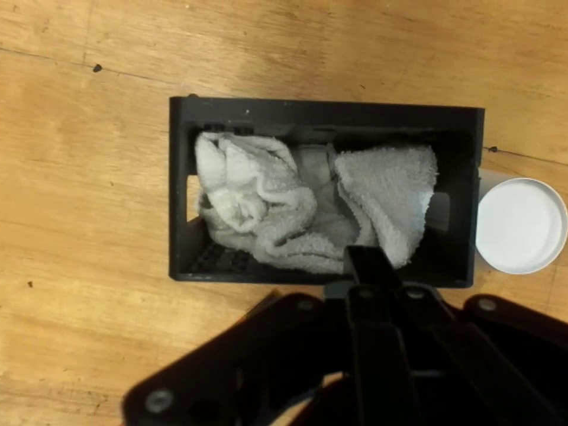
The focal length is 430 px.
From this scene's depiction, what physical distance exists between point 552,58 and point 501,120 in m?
0.057

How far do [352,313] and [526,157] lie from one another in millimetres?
270

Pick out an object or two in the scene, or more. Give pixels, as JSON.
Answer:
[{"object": "perforated black box", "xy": [320, 112]}]

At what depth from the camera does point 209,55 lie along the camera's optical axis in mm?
309

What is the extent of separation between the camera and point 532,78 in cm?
31.6

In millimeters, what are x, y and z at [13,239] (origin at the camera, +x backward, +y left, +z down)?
(-316, 196, 20)

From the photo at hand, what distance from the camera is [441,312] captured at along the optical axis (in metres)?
0.116

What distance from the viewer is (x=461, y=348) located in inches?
3.73

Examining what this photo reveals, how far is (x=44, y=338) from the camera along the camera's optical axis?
32.2 centimetres

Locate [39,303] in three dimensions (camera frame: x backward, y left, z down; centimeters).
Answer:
(-32.0, 18.0, 6.6)

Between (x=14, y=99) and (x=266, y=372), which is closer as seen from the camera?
(x=266, y=372)

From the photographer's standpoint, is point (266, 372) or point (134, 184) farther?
point (134, 184)

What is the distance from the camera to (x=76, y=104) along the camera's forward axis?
0.309 m

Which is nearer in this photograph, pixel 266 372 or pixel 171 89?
pixel 266 372

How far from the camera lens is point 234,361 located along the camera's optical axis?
0.096m

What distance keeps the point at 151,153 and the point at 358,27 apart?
0.173m

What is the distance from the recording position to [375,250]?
163 millimetres

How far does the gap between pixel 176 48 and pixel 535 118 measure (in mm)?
265
